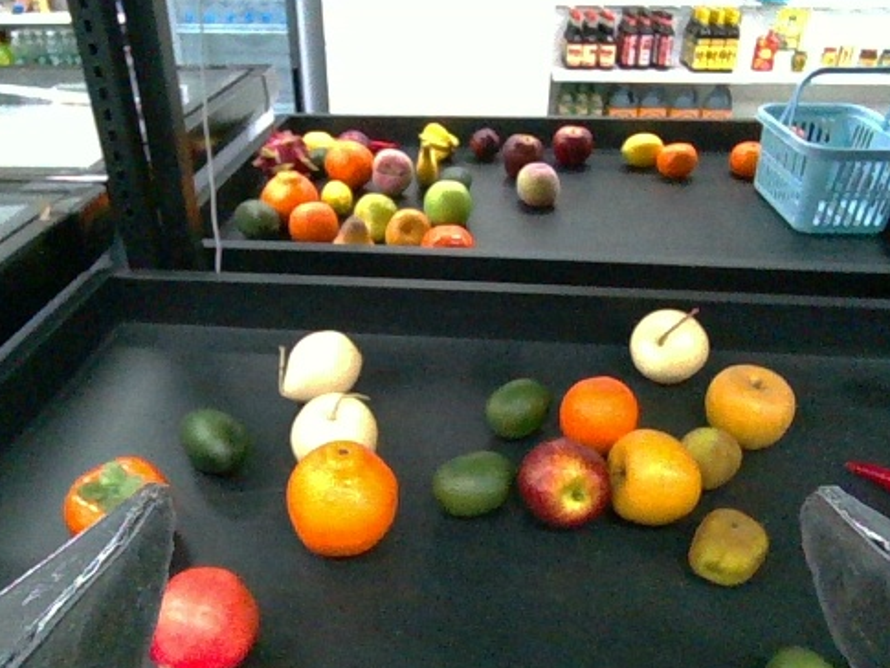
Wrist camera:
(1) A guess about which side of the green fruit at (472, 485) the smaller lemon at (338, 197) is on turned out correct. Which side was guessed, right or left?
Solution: Left
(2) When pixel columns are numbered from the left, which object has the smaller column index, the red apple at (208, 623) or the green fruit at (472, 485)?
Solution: The red apple
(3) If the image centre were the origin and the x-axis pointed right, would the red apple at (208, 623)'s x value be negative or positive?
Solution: Negative
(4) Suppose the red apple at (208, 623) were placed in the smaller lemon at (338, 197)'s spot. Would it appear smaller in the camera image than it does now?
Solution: Yes
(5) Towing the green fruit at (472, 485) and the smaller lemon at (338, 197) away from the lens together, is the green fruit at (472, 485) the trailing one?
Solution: Yes
